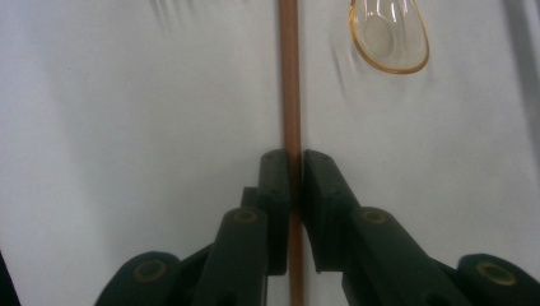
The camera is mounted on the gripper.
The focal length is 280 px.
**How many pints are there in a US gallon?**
Eight pints

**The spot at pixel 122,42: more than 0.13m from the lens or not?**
No.

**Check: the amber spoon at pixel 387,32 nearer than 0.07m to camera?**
No.

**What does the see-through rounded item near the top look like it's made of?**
It looks like clear plastic or glass with a yellowish tint.

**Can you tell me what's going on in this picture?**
A dark two-fingered gripper is closed around or poised over a thin brown stick on a pale surface, with a clear, amber-edged spoon-like piece nearby.

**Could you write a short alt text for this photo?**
Dark robotic gripper fingers at a slim brown stick on a whitish surface.

